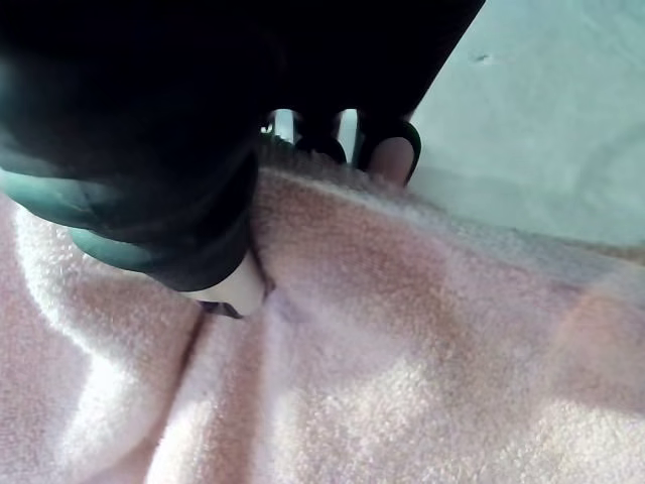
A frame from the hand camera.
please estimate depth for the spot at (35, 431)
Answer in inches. 3.7in
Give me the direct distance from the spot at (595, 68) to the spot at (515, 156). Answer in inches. 2.4in
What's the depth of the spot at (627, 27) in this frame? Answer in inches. 5.8in
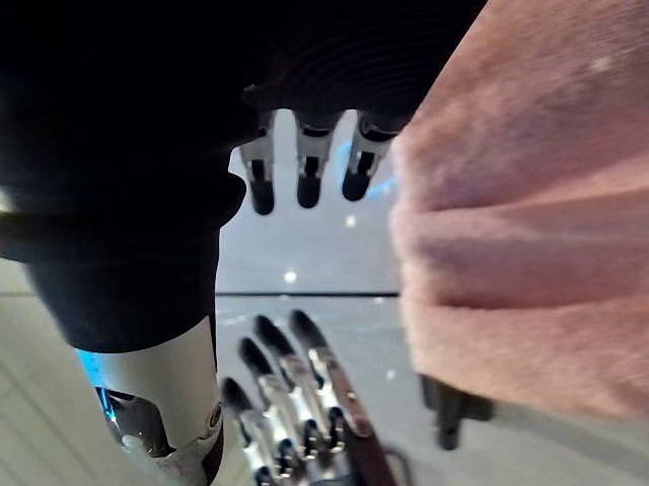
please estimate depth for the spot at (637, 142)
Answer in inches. 5.9in
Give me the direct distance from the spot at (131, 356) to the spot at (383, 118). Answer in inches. 3.4in
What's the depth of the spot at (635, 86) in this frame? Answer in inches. 5.5in
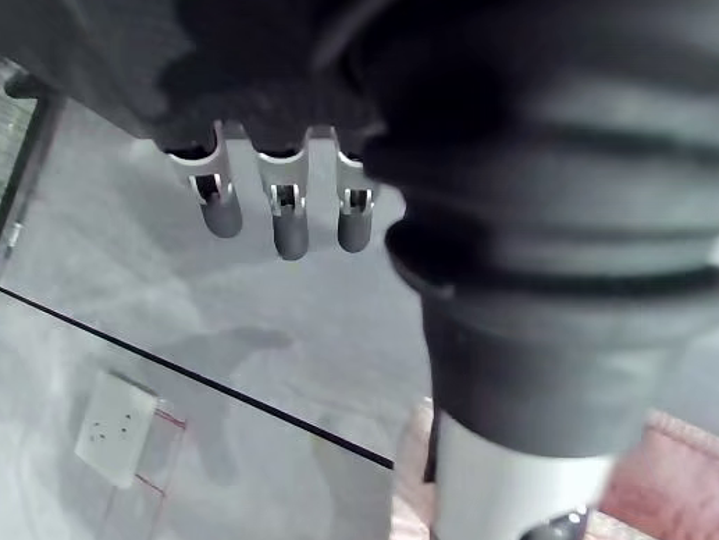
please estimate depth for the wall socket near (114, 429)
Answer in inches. 13.8in
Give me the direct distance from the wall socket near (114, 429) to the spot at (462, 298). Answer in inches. 15.4in
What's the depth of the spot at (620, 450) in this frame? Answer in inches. 2.8in
